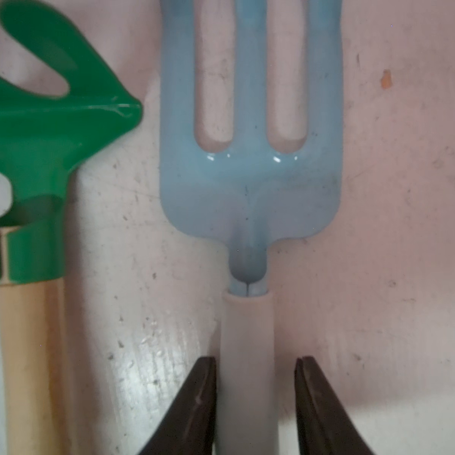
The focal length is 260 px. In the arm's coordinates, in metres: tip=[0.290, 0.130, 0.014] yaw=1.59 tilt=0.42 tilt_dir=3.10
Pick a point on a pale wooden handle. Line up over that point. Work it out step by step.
Pale wooden handle: pixel (29, 304)
Where the gripper would land: (264, 372)
Error right in the image: about -0.074 m
Error up in the image: about 0.028 m
Image right, in the arm's axes = (cos(yaw), sin(yaw)) = (cos(1.59), sin(1.59)) = (-0.019, 1.000)
Image up, in the arm's axes = (-sin(yaw), cos(yaw)) = (-1.000, -0.019)
Move = error right * image right + error up * image up = -0.074 * (-0.019, 1.000) + 0.028 * (-1.000, -0.019) = (-0.027, -0.075) m
Target = tip + move = (0.290, 0.130) + (-0.027, -0.075) = (0.263, 0.055) m
Distance to move = sqrt((-0.027)^2 + (-0.075)^2) = 0.080 m
Lined up before the move (within 0.02 m)? 0.080 >= 0.02, so no
